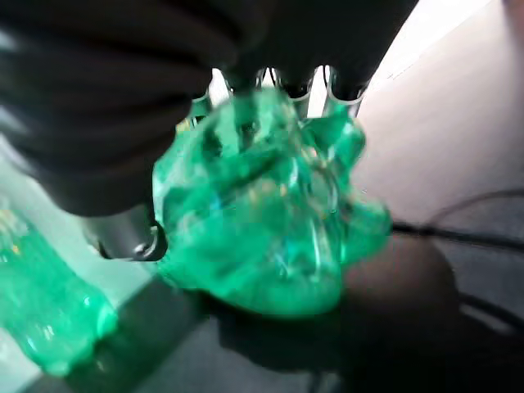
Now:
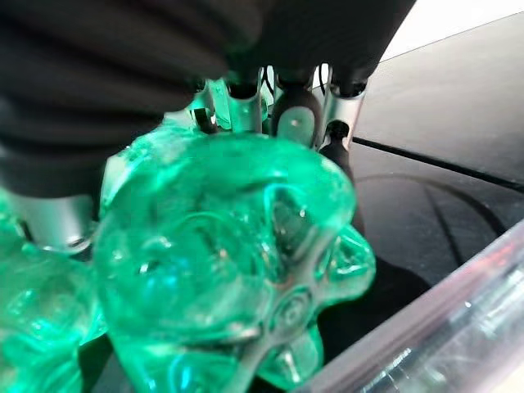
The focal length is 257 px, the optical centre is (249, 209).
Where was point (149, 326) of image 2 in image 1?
moved
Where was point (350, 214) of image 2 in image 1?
moved
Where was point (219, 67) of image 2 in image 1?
on the gripper
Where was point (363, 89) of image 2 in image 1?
on the gripper
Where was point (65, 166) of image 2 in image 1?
on the gripper
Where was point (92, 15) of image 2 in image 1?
on the gripper
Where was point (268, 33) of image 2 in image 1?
on the gripper
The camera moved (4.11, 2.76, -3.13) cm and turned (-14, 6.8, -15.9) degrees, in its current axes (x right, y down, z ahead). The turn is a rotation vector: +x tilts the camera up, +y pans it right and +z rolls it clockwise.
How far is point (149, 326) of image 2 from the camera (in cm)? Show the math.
Same point in image 1: it moved, so can't triangulate
Estimated depth ≈ 6.7 cm
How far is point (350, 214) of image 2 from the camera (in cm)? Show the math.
Same point in image 1: it moved, so can't triangulate
Estimated depth ≈ 8.4 cm
